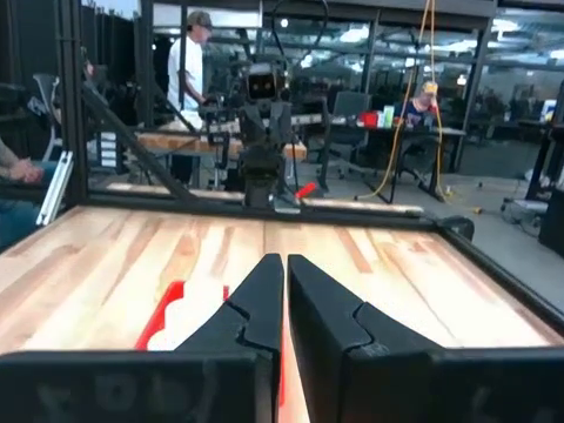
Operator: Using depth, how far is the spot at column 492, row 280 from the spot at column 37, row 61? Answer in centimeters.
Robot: Approximately 278.1 centimeters.
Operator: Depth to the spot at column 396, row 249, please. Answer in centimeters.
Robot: 68.9 centimeters.
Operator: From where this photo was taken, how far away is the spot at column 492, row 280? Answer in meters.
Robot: I'd estimate 0.605 meters.
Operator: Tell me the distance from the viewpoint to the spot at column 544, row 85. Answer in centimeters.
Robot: 477.7 centimeters from the camera.
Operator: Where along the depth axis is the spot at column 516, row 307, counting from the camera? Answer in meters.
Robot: Roughly 0.530 meters from the viewpoint.
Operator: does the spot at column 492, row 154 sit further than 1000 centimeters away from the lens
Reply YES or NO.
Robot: NO
